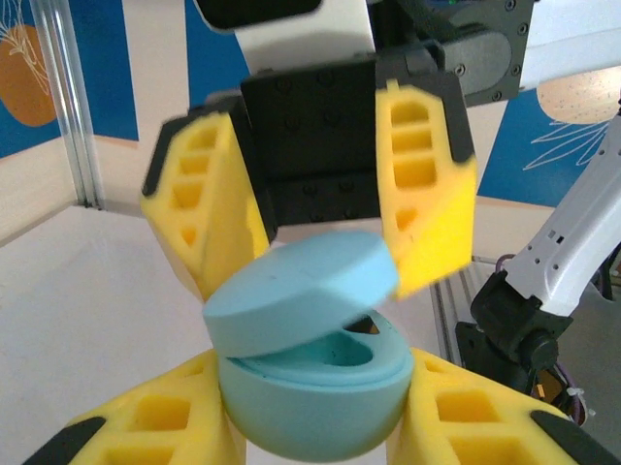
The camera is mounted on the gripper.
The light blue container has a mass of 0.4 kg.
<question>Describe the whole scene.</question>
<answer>Yellow gripper fingers reach in from the top and bottom of the view around a small light blue round container, whose top is tilted up from its base. Below and behind them is a plain white surface. The background has blue panels with tan shapes and white line drawings, and part of a white and black robot arm is on the right.</answer>
<question>Who's farther from the camera here, the surface at (62, 285) or the surface at (66, 355)?</question>
<answer>The surface at (62, 285).</answer>
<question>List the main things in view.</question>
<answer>Robot arms, yellow gripper fingers, a light blue round container with its lid, a white surface</answer>
<question>i need the depth for the surface at (459, 402)
Use millimeters.</question>
<answer>About 69 millimetres.</answer>
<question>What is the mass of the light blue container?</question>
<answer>0.4 kg</answer>
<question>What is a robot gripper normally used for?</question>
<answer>It is used to grasp, hold and move objects.</answer>
<question>Please report the distance between the lens and the lid at (301, 291). Use millimeters.</question>
<answer>Close to 59 millimetres.</answer>
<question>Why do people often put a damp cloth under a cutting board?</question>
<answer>It keeps the board from sliding around while they chop.</answer>
<question>Can you measure the surface at (250, 234) to the lid at (301, 291) in millimeters?</question>
<answer>About 81 millimetres apart.</answer>
